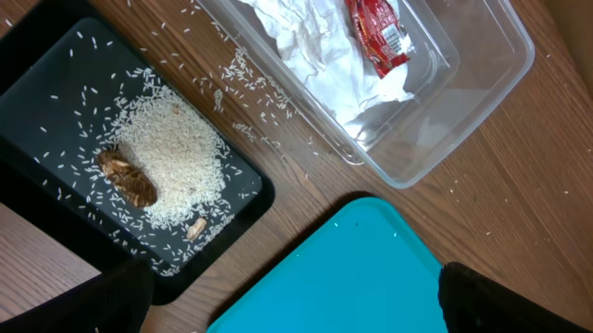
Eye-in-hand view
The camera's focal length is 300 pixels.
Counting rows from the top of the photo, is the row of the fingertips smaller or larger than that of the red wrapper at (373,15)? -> larger
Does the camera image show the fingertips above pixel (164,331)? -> yes
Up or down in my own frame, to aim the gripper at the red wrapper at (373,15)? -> up
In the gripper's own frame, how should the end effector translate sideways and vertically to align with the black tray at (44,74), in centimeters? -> left: 24 cm, up: 3 cm
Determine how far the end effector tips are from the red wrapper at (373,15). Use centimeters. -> approx. 30 cm
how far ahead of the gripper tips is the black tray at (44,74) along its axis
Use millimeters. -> approx. 220 mm
